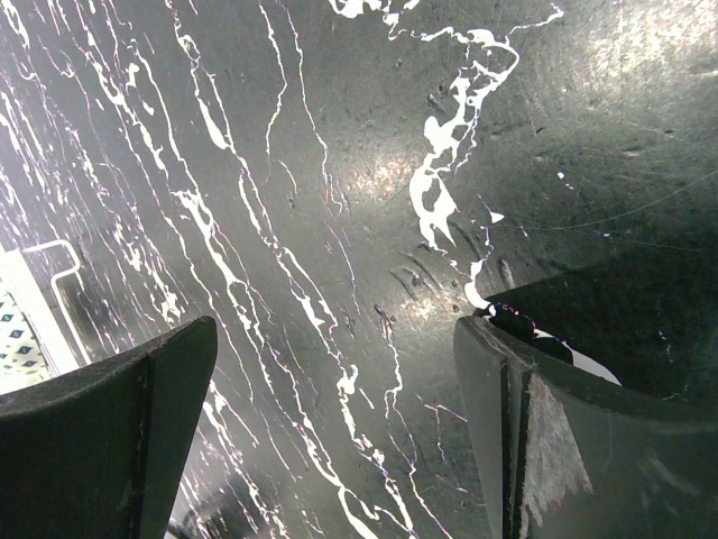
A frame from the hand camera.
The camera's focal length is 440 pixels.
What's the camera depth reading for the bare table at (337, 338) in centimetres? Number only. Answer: 20.5
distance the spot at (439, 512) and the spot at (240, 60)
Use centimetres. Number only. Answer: 21.6
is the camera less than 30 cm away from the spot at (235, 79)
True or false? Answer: True
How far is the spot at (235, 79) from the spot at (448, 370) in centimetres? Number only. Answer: 14.9
